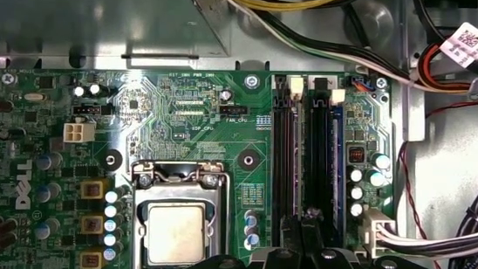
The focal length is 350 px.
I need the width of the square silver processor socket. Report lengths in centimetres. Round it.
3

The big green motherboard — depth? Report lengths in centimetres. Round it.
19

